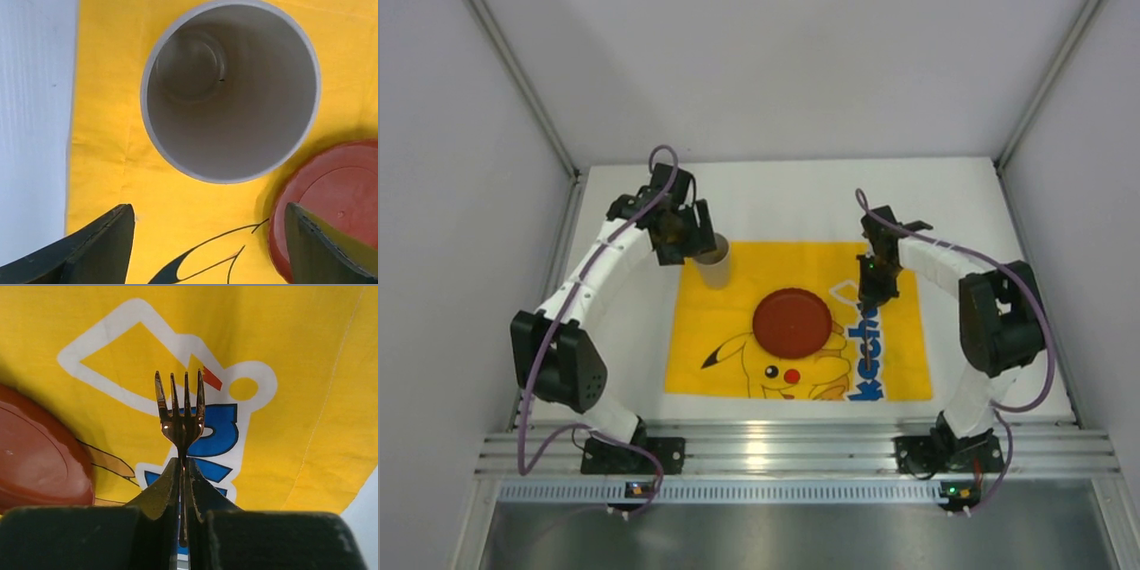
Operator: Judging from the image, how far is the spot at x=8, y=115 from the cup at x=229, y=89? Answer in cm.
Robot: 17.2 cm
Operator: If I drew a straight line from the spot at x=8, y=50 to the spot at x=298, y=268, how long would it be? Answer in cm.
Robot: 24.5 cm
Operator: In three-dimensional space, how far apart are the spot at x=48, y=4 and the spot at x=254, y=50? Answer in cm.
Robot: 14.8 cm
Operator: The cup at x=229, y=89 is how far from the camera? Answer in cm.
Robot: 28.3 cm
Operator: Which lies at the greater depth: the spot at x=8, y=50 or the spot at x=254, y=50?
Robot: the spot at x=8, y=50
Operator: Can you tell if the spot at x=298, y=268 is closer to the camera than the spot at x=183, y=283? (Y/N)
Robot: Y
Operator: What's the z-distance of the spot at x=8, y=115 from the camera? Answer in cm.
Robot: 27.4 cm
